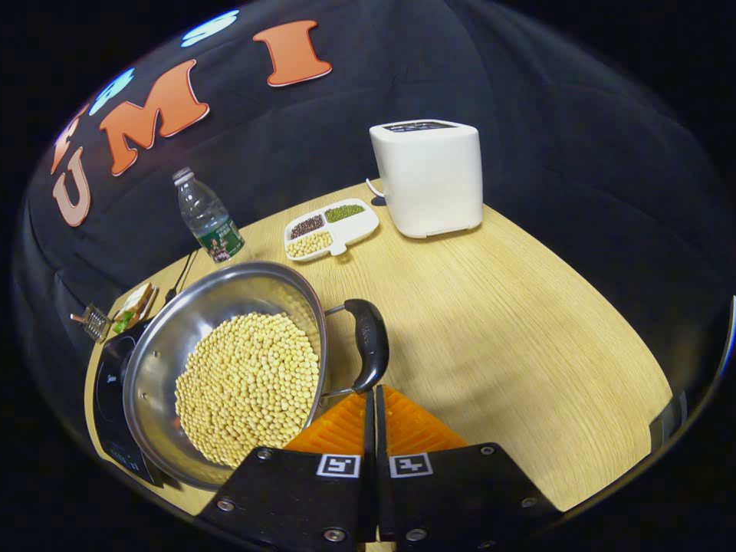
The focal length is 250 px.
Work out how far the pot at x=225, y=368 is from the camera's viewpoint.
=> The estimated depth of the pot at x=225, y=368 from the camera is 20.7 cm.
Work out how far point x=382, y=261 is from the camera's viewpoint.
=> The estimated depth of point x=382, y=261 from the camera is 29.7 cm.
Work out how far point x=526, y=390 is from the camera's viewpoint.
=> The estimated depth of point x=526, y=390 from the camera is 13.6 cm.
Work out how far point x=329, y=321 is from the camera's viewpoint.
=> The estimated depth of point x=329, y=321 from the camera is 24.5 cm.
Work out how far point x=502, y=210 is from the camera's viewpoint.
=> The estimated depth of point x=502, y=210 from the camera is 62.1 cm.
Work out how far point x=169, y=353 is from the camera's viewpoint.
=> The estimated depth of point x=169, y=353 from the camera is 21.4 cm.
Which is at less depth: point x=193, y=192 or point x=356, y=438?
=> Of point x=193, y=192 and point x=356, y=438, the lower depth value goes to point x=356, y=438.
How distant is the pot at x=225, y=368 from point x=169, y=353?
=> A string stretched from point x=169, y=353 to the pot at x=225, y=368 would measure 9.8 cm.
